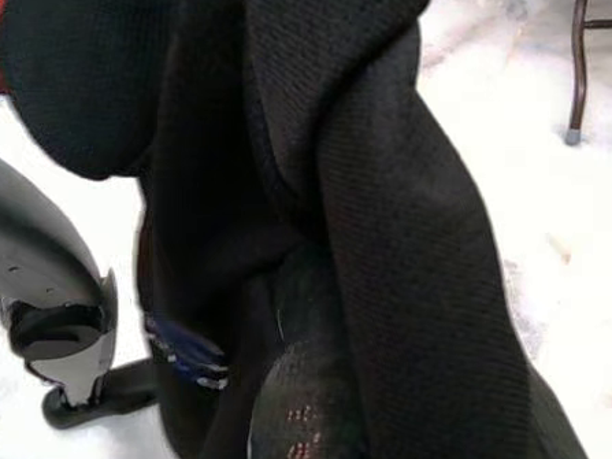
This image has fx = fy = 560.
**Question:** I want to know how far the spot at (464, 2) is from the camera.
**Answer:** I'd say 131.4 cm.

**Question:** What is the direct line distance between the spot at (534, 133) and the spot at (567, 133)?
**Answer:** Around 6.6 cm, point to point.

**Question:** What's the z-distance of the spot at (4, 376) from the camera?
**Answer:** About 75.3 cm.

**Question:** How far off is the spot at (567, 133) from whoever took this picture?
**Answer:** That's 111.3 cm.

